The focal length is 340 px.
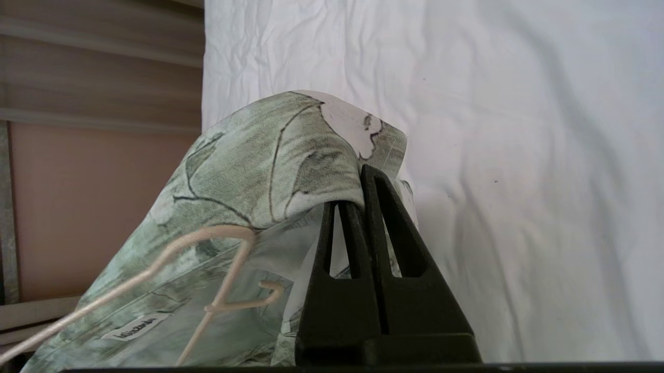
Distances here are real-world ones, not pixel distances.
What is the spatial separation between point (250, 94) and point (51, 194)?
113.1 centimetres

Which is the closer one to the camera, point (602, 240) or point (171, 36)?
point (602, 240)

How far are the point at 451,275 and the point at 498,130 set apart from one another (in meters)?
0.119

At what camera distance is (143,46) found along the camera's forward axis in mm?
1391

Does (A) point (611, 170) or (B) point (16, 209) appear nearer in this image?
(A) point (611, 170)

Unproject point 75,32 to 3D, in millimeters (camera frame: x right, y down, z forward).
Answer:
(-951, -578, 1233)

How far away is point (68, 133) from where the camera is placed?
127.5cm

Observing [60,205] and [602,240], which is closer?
[602,240]

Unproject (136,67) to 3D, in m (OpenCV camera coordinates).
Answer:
(-0.818, -0.507, 1.386)

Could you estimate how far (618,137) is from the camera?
0.189 m

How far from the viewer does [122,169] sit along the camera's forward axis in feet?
4.636

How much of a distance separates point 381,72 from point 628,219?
0.244 metres

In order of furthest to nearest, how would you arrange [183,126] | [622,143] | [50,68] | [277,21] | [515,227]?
[183,126]
[50,68]
[277,21]
[515,227]
[622,143]

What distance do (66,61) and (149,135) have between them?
0.379 meters

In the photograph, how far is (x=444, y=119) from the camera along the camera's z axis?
0.938ft

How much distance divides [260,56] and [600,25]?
20.03 inches

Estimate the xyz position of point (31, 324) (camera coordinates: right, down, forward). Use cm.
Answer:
(-109.2, 48.9, 121.5)

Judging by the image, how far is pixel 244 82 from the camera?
652mm

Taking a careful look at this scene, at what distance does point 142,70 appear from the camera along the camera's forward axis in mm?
1406

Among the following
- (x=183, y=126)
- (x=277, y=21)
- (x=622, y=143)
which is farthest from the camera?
(x=183, y=126)

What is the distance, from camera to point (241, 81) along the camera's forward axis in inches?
26.07

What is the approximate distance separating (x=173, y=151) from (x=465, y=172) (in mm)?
1528

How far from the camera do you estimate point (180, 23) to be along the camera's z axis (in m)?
1.471
